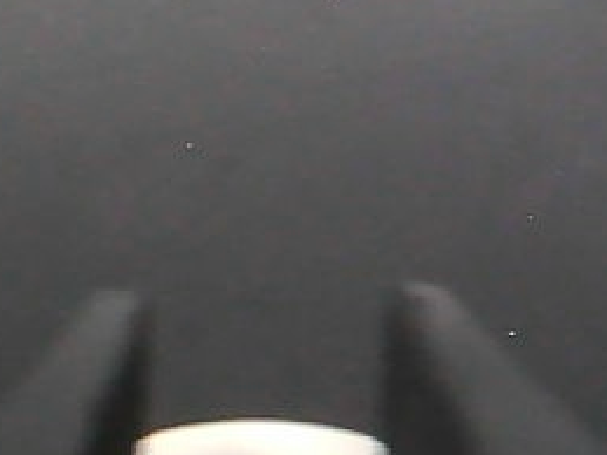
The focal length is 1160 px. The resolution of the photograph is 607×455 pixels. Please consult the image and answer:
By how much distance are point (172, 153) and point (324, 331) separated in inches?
3.77

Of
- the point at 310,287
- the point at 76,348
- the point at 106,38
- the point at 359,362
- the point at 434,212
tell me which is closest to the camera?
the point at 76,348

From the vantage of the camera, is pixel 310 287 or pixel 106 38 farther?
pixel 106 38

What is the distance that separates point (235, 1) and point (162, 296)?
190 mm

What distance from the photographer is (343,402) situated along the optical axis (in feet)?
0.931

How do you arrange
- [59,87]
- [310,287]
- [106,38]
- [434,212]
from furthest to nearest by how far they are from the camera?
[106,38], [59,87], [434,212], [310,287]

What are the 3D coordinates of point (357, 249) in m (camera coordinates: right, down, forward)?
(0.016, 0.006, 0.333)

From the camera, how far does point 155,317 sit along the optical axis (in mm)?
306

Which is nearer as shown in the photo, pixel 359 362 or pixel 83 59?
pixel 359 362

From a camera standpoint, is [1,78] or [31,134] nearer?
[31,134]

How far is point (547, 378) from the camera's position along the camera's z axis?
29.3cm

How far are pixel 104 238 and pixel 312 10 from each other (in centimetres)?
16.9

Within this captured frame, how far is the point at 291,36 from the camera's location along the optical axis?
17.44 inches

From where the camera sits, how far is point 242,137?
381 millimetres

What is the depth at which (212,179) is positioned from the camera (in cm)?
36.0

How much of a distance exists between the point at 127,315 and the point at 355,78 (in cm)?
31.4

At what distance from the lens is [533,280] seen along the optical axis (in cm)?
32.5

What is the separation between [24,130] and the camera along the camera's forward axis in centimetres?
37.9

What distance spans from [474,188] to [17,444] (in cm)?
28.3

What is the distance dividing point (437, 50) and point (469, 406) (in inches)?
13.96

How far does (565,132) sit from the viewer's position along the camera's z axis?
0.389 metres

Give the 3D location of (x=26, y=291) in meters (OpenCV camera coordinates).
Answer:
(-0.074, 0.017, 0.312)

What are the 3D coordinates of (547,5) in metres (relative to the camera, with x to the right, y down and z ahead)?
(0.101, -0.091, 0.472)
